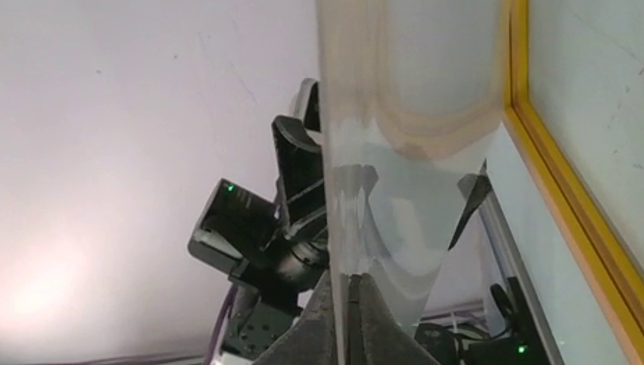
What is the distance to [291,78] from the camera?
751mm

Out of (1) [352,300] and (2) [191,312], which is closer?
(1) [352,300]

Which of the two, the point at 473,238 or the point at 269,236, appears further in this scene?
the point at 473,238

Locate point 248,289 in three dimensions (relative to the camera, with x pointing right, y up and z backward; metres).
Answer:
(-0.063, -0.093, -0.522)

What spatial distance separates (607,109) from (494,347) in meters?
0.340

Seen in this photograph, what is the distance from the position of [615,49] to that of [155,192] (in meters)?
0.675

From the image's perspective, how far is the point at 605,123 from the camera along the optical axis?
32.1 centimetres

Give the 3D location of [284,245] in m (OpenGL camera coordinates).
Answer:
(-0.031, -0.053, -0.503)

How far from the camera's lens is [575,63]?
35.4 centimetres

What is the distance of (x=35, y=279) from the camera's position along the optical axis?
36.95 inches

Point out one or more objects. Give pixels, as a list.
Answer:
- thin clear pane (413,45)

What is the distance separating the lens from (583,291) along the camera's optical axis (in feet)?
1.329

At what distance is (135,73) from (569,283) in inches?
21.77

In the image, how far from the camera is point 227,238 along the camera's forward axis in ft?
1.630

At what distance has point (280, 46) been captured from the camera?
2.387 ft

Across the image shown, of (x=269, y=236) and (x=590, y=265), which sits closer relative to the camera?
(x=590, y=265)

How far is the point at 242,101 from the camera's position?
0.769m

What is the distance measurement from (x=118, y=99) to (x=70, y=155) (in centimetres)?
11.4
